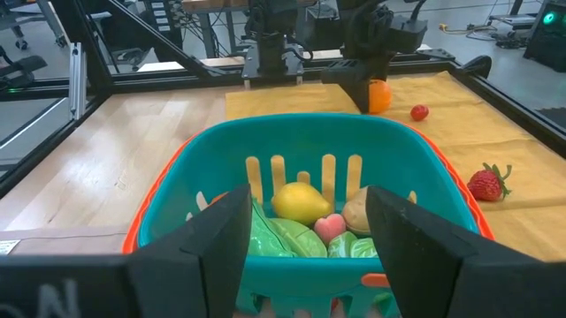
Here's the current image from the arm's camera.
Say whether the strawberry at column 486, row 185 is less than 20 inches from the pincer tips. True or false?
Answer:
True
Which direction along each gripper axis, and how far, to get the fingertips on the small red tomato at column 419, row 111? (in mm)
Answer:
right 197 / down 34 / forward 337
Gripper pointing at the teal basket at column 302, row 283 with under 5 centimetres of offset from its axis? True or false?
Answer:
False
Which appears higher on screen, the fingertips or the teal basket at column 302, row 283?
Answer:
The fingertips
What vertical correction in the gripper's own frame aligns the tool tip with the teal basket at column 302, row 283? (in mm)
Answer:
down 62
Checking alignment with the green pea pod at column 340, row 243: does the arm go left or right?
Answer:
right
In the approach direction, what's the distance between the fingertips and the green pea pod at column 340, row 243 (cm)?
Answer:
9.9
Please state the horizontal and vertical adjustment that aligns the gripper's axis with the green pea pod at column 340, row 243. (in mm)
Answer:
right 37 / down 92
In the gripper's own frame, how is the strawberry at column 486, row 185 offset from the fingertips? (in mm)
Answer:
right 205 / down 79 / forward 177
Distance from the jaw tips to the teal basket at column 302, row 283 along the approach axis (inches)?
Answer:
1.0
